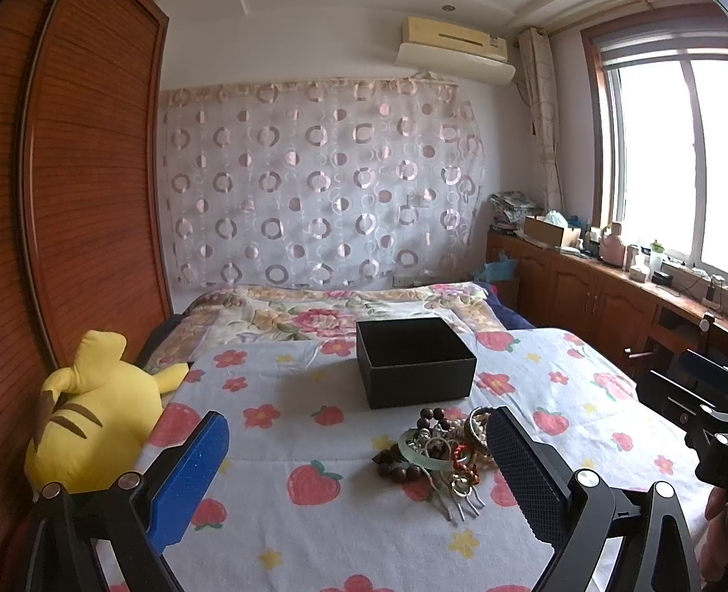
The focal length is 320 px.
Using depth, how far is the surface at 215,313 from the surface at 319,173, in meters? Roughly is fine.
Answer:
1.24 m
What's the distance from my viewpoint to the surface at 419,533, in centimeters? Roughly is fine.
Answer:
20 cm
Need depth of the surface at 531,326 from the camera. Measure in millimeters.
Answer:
1191 mm
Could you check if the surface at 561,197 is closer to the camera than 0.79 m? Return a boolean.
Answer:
False
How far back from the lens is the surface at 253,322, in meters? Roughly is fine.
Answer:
1.18 m
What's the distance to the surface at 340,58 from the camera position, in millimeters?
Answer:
1772 mm
